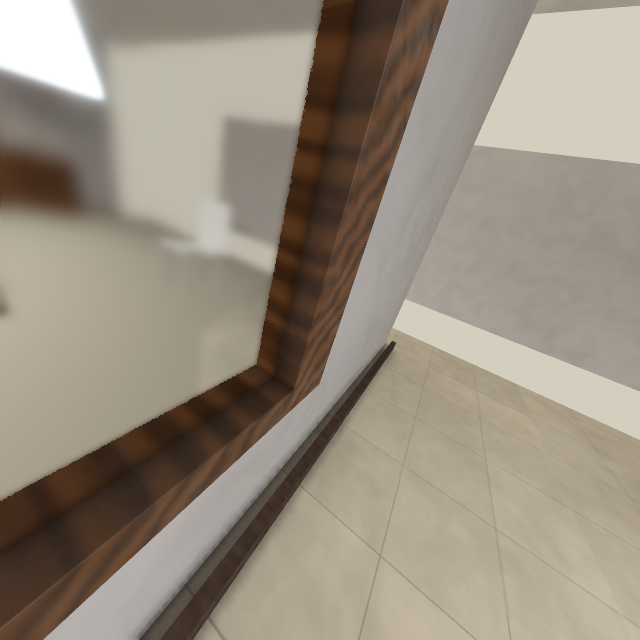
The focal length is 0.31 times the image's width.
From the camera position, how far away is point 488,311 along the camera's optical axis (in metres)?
4.213

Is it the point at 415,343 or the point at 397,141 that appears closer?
the point at 397,141

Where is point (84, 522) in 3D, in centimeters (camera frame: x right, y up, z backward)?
(-16.7, -14.3, -16.1)

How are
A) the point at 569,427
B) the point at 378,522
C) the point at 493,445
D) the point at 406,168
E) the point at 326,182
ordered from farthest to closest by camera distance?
the point at 569,427, the point at 493,445, the point at 378,522, the point at 406,168, the point at 326,182

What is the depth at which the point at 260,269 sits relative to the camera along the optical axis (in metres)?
0.225

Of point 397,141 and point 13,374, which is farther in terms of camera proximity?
point 397,141

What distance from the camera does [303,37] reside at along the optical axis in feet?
0.532

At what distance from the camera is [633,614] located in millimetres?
918

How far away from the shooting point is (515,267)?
3.880 meters

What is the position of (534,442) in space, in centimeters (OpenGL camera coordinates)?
(162.7, -92.9, -172.6)

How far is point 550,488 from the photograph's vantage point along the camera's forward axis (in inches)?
54.17

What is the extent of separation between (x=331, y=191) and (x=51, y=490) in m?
0.322

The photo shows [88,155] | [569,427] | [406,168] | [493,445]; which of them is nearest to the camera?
[88,155]

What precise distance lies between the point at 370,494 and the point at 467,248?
4.481 m

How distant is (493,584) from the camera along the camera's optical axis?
0.885 meters

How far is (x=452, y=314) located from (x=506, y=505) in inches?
152.13

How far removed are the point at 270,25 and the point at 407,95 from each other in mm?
170

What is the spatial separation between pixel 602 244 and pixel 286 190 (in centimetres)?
530.7

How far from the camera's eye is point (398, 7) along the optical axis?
0.178 metres

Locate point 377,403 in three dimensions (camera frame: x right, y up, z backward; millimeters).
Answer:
(417, -606, -1651)

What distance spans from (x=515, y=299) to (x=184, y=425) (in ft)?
17.021

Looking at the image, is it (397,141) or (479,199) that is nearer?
(397,141)

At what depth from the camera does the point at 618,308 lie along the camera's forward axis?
3.401 metres
